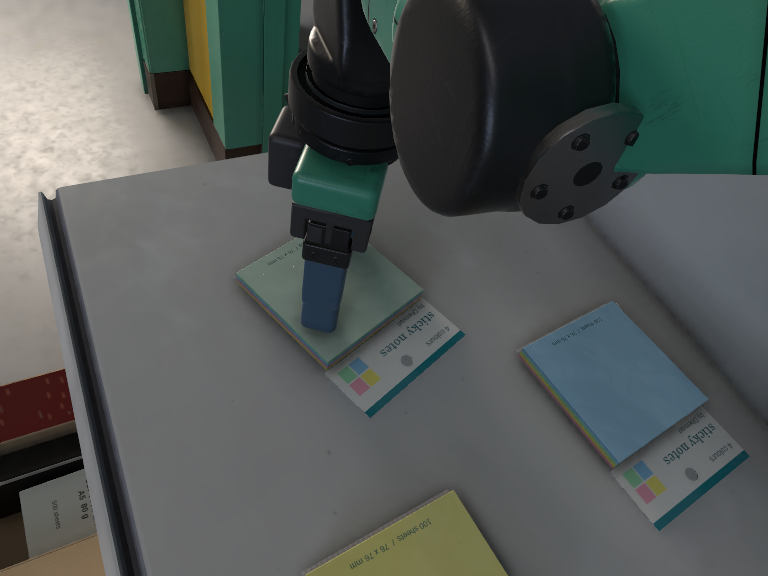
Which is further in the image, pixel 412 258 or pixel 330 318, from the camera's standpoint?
pixel 412 258

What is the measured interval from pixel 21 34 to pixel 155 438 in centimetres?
268.9

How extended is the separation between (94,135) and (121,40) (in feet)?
2.016

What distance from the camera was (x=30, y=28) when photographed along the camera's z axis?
2391 mm

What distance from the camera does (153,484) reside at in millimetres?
265

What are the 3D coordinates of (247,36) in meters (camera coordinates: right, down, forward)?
(-0.372, -0.685, 1.624)

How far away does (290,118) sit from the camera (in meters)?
0.263

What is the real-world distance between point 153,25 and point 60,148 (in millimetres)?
516

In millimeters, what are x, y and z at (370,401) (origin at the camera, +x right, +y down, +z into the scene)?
(-7, 59, 307)

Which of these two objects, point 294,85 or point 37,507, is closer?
point 294,85

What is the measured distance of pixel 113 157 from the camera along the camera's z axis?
201.9cm

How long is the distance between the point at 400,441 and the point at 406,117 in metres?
0.195

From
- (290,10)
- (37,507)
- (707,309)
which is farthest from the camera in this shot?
(290,10)

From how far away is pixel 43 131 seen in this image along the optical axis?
2041 mm

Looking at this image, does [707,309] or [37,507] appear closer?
[707,309]

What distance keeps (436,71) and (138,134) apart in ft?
7.314

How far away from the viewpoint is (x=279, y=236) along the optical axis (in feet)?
1.208

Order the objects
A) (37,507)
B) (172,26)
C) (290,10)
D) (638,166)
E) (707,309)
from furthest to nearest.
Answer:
1. (172,26)
2. (290,10)
3. (37,507)
4. (707,309)
5. (638,166)

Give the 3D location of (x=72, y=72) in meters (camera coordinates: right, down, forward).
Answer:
(-1.183, -0.818, 2.263)

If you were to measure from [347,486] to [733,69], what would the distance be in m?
0.235

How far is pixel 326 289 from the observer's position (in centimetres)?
28.5

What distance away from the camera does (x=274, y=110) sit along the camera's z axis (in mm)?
1837

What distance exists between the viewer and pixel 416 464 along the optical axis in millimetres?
291
